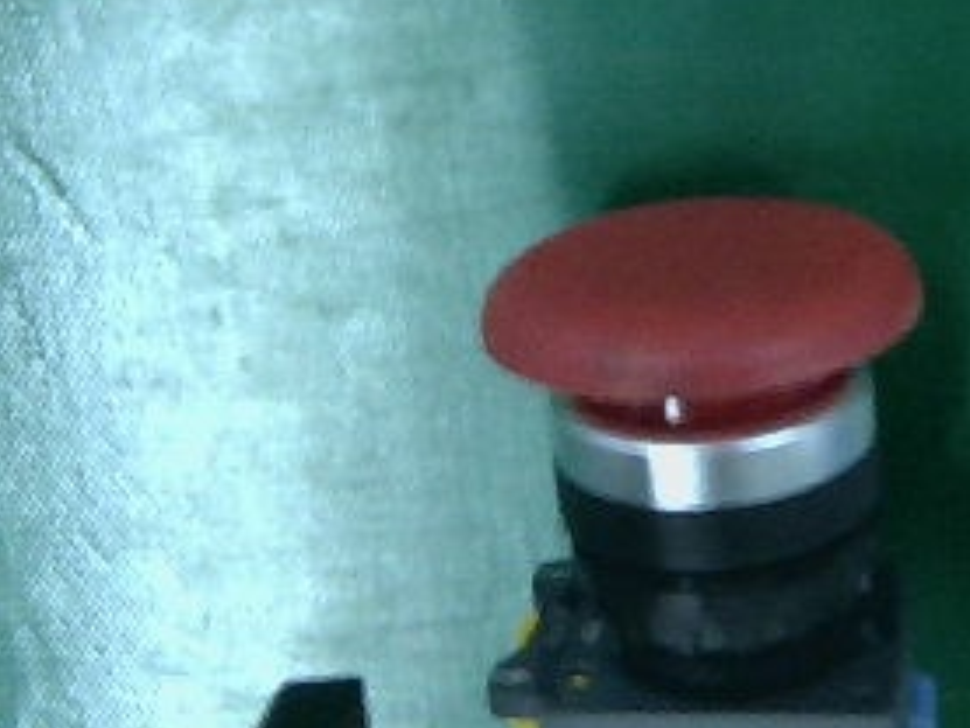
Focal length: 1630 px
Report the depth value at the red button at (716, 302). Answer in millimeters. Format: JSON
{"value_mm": 142}
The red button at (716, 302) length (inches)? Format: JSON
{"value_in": 1.5}
